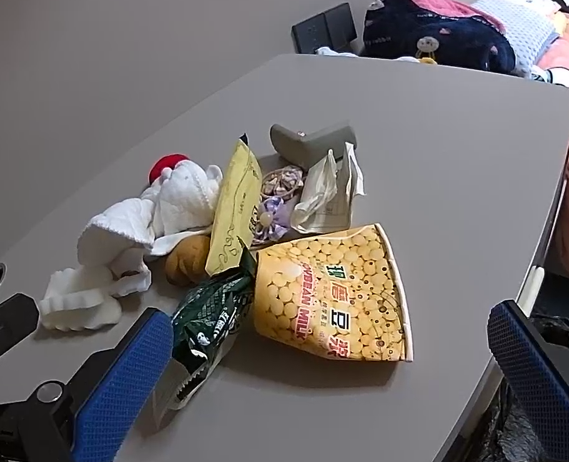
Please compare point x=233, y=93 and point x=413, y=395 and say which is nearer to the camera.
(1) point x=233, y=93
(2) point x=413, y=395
2
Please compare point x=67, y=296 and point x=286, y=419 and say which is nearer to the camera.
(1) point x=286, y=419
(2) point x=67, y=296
1
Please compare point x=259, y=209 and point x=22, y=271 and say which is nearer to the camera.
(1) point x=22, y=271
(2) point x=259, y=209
2
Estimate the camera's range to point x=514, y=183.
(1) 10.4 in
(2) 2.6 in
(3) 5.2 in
1
